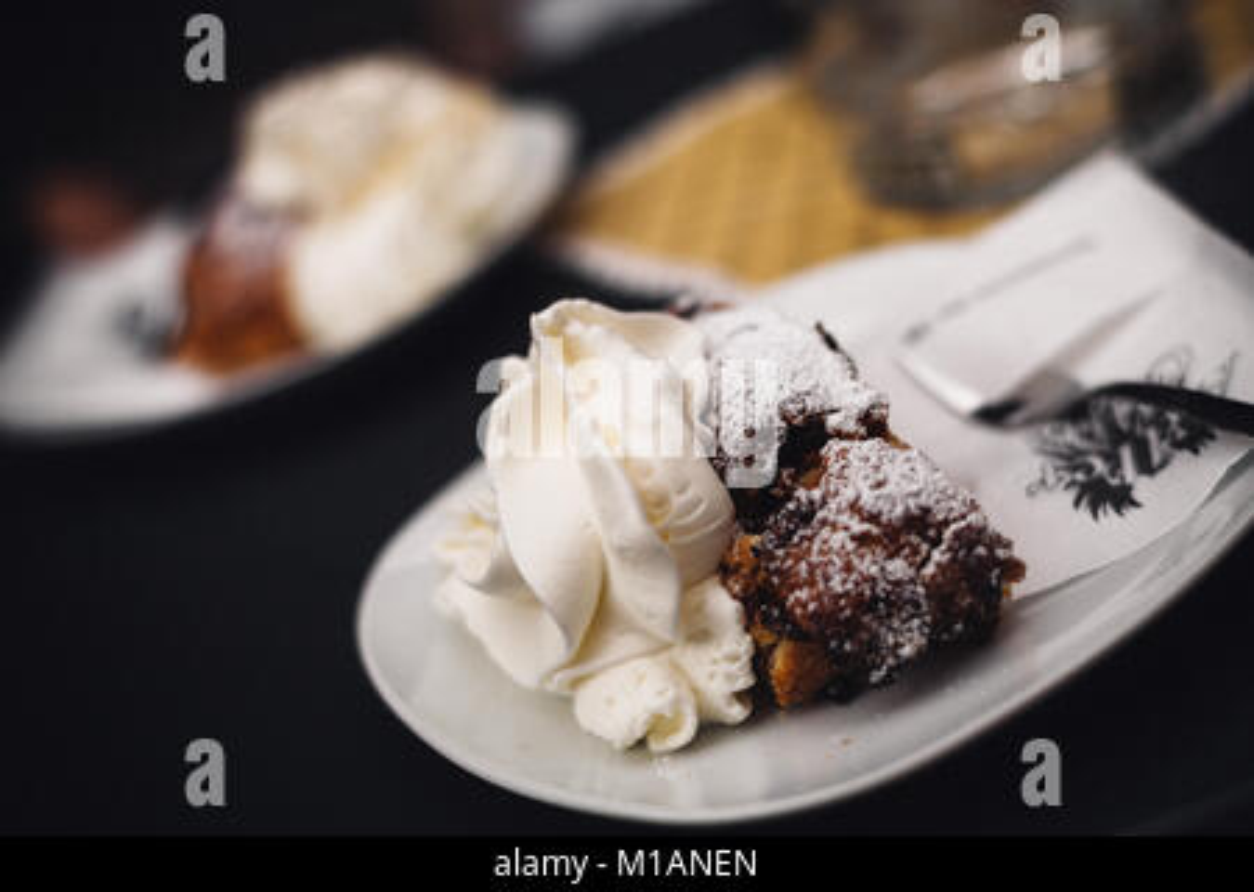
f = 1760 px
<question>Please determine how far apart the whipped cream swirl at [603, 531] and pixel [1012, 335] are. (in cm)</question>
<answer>13.9 cm</answer>
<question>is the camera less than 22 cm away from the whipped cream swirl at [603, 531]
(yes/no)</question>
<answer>no</answer>
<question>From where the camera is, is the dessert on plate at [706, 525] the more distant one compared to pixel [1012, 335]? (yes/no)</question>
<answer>no</answer>
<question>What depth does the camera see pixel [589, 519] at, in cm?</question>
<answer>40.3 cm</answer>
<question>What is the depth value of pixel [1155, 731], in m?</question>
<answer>0.378 m</answer>
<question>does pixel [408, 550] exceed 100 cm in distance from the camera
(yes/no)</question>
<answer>no</answer>
